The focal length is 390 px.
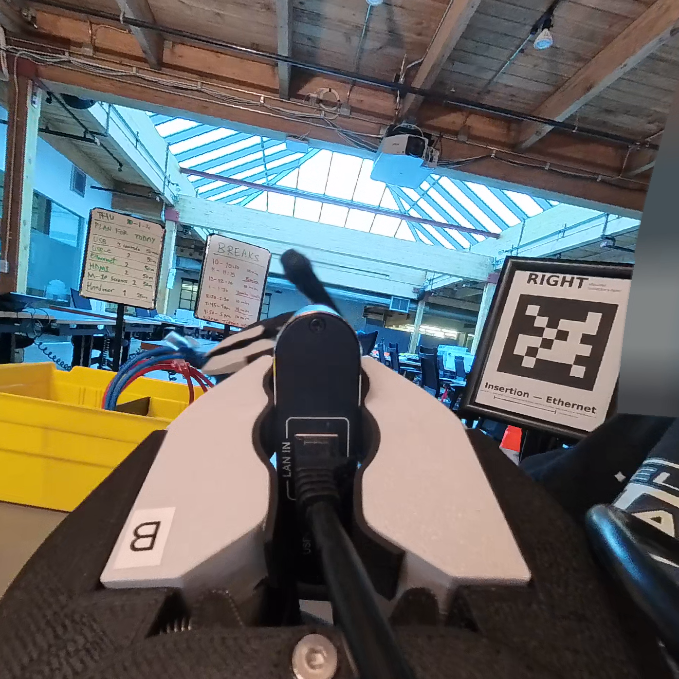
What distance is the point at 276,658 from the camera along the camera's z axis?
44 mm

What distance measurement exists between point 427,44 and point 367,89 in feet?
2.536

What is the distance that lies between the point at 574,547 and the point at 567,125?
4609 mm

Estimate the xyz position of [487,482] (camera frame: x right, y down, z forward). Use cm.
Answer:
(3.0, 2.9, 7.8)

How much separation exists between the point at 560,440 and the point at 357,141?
4.151 m

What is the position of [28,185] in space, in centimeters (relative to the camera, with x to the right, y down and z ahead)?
(-317.3, -153.6, 406.8)

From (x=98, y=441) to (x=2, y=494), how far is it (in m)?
0.108

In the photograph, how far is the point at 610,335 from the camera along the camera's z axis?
678mm

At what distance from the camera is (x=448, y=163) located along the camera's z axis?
4.334 meters

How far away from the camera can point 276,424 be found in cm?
10.0

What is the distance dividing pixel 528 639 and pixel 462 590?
0.010 meters

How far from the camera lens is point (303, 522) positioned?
3.34 inches

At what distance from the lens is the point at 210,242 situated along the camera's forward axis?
4.965ft

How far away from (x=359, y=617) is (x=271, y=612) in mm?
57

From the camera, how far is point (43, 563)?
0.190 ft

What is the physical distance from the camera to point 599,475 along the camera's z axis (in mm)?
309

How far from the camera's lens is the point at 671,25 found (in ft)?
9.303

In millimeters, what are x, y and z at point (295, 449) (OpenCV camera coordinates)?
(-11, 29, 97)
